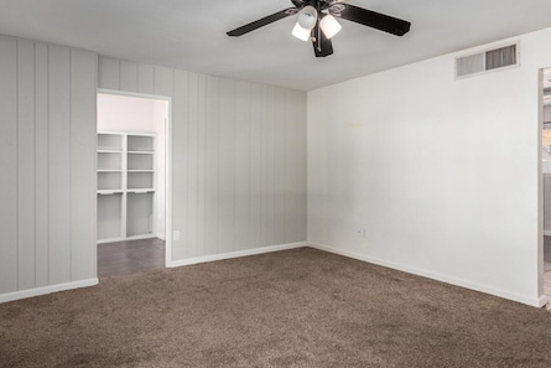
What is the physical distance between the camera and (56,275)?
14.4 ft

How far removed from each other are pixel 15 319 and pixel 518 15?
16.5 feet

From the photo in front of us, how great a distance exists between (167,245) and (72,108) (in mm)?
2014

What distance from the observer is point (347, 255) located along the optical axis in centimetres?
568

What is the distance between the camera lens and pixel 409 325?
317 centimetres

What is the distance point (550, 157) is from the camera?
288 inches

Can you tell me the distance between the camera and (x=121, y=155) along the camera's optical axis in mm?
7209

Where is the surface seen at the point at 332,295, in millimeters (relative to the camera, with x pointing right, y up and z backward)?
(595, -1136, -3985)

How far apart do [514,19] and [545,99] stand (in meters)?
4.37

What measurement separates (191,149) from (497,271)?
399 cm

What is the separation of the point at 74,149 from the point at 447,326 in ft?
13.4

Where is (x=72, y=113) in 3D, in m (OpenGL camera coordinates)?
(-2.16, 0.77, -4.39)

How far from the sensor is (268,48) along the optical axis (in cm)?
416

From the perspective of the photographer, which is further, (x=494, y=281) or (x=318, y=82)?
(x=318, y=82)

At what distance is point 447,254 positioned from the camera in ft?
14.0

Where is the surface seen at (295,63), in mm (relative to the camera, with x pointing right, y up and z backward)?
(255, 1486, -4724)

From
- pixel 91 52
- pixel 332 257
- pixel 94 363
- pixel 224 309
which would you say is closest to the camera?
pixel 94 363

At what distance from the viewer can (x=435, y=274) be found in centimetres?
441

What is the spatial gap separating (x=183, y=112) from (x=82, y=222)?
71.9 inches

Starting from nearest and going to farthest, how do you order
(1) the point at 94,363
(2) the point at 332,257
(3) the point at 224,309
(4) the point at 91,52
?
(1) the point at 94,363 < (3) the point at 224,309 < (4) the point at 91,52 < (2) the point at 332,257

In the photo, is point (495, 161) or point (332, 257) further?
point (332, 257)

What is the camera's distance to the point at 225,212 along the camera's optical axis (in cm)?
569

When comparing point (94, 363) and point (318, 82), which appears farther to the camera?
point (318, 82)
